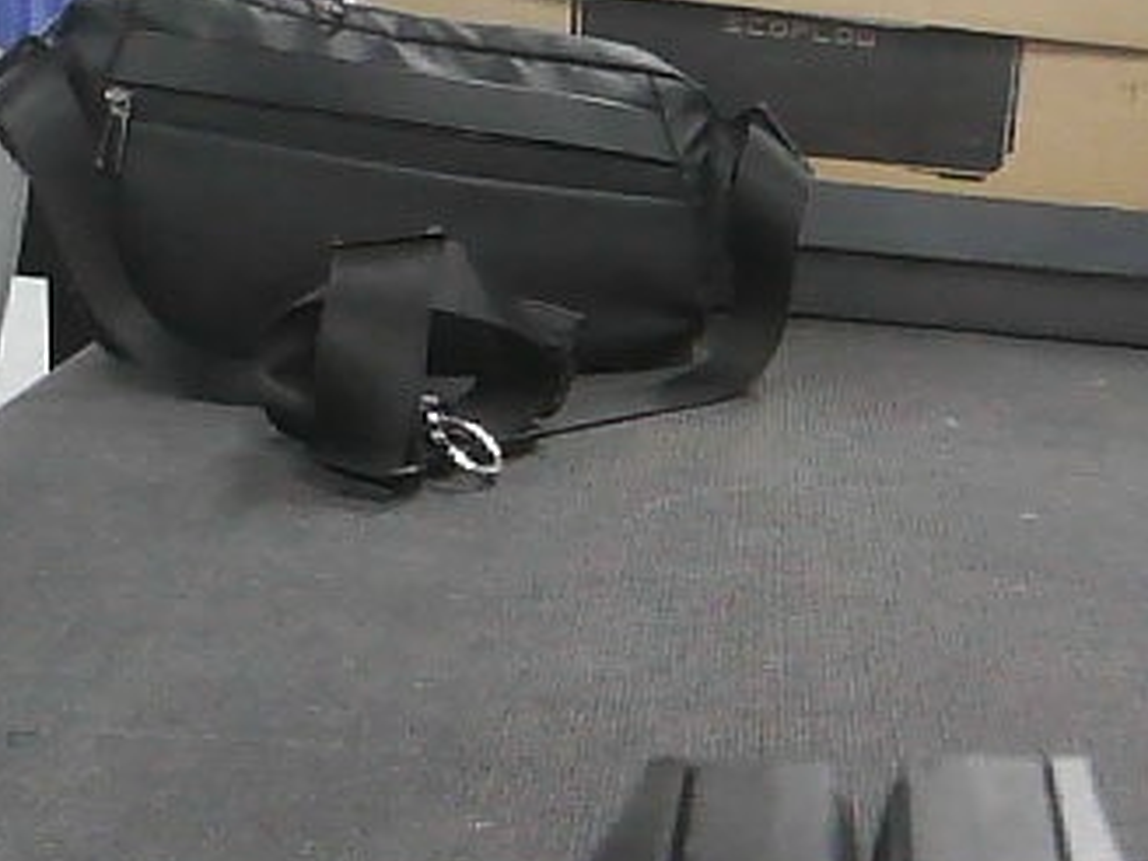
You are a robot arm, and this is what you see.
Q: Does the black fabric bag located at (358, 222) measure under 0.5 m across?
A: yes
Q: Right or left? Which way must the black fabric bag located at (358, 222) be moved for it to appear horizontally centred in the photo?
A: right
